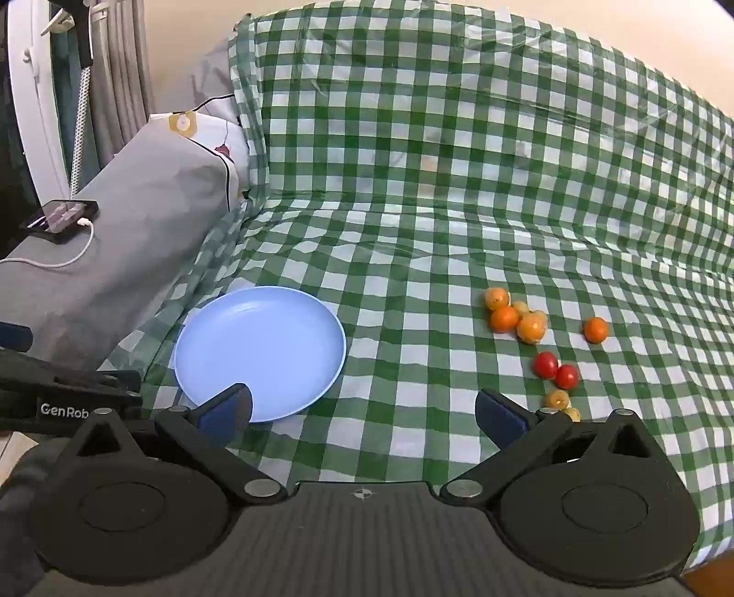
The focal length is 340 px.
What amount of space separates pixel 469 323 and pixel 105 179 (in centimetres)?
56.7

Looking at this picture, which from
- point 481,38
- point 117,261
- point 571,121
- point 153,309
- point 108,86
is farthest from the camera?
point 108,86

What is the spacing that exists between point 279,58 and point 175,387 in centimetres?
60.2

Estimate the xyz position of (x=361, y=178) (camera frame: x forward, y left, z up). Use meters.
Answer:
(0.636, 0.005, 0.251)

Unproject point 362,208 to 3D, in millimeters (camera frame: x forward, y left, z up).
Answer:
(628, 3, 186)

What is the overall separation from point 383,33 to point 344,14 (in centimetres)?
9.1

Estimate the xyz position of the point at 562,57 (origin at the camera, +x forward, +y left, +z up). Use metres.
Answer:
(0.437, -0.374, 0.473)

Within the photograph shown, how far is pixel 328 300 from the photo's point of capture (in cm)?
45.8

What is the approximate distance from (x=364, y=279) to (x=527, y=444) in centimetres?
42.5

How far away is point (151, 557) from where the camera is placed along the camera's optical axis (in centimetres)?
3.3

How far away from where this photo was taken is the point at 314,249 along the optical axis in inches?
20.27

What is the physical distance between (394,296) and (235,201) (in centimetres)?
35.3

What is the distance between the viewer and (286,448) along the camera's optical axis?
29.6cm

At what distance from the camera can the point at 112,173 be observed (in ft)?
1.28

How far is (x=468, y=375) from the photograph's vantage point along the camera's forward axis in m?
0.37

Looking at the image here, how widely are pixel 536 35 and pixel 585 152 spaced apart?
0.25 metres

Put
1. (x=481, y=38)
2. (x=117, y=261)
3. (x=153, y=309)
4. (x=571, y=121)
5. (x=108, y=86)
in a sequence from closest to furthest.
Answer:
(x=117, y=261) → (x=153, y=309) → (x=481, y=38) → (x=571, y=121) → (x=108, y=86)

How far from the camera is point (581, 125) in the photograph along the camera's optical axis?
0.50 m

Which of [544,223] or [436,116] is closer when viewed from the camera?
[436,116]

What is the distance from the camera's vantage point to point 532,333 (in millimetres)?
392

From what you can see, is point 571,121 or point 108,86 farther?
point 108,86

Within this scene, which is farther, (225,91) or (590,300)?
(225,91)

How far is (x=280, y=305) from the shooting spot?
1.393ft
